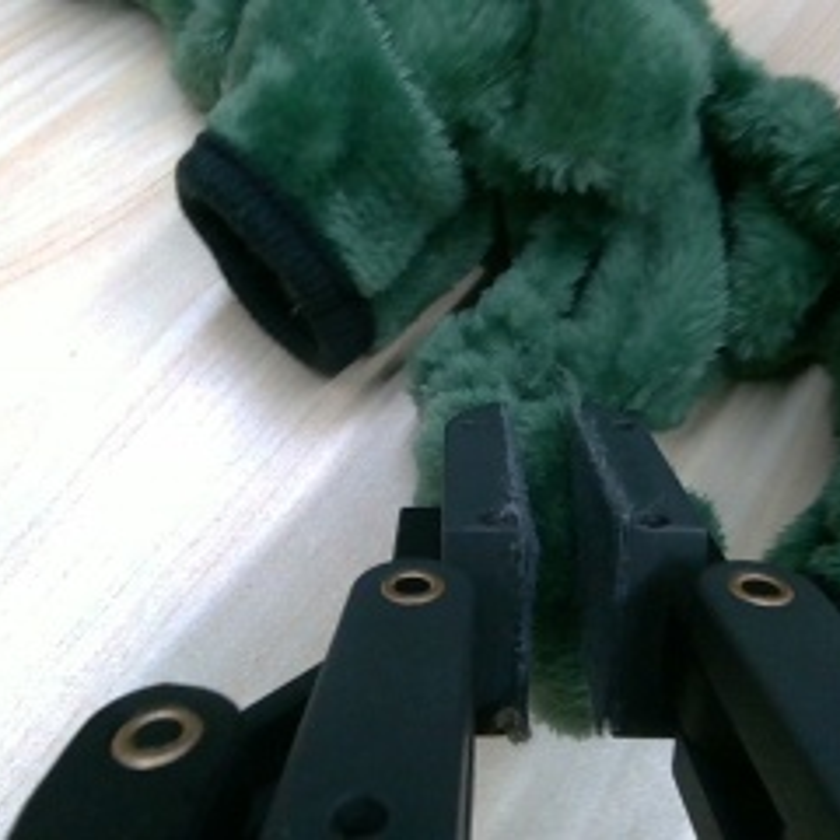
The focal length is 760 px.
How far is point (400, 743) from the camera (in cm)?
5.3
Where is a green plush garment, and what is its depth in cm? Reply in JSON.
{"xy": [551, 141], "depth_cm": 12.9}
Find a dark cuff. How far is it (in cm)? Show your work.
Pixel: (288, 281)
Edge pixels: (189, 153), (353, 358)
Apparent size = √((353 − 189)² + (358 − 153)²) = 263 px
Real size ≈ 4.6 cm
Distance = focal length × real size / apparent size = 760 × 4.6 / 263 = 13.3 cm
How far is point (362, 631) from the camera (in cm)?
6.6
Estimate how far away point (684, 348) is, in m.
0.139
